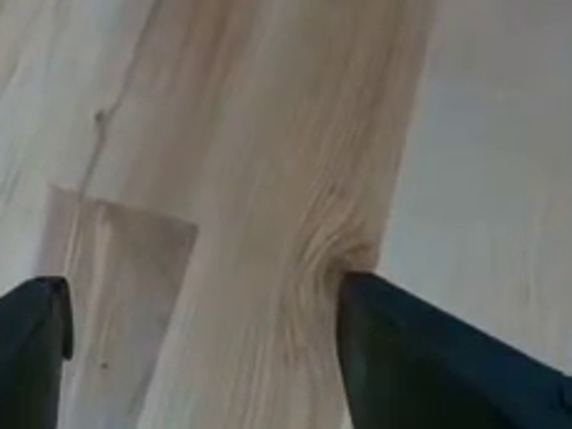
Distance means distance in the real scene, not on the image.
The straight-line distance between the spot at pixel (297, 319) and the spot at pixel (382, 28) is 3in.
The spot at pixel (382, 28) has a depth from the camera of 9in.
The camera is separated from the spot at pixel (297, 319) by 8in.
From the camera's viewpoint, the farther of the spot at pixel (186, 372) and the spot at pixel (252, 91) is the spot at pixel (252, 91).
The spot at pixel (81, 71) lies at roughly 9in from the camera.
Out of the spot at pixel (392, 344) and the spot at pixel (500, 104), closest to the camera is the spot at pixel (392, 344).
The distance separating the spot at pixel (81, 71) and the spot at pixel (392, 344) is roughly 6in.
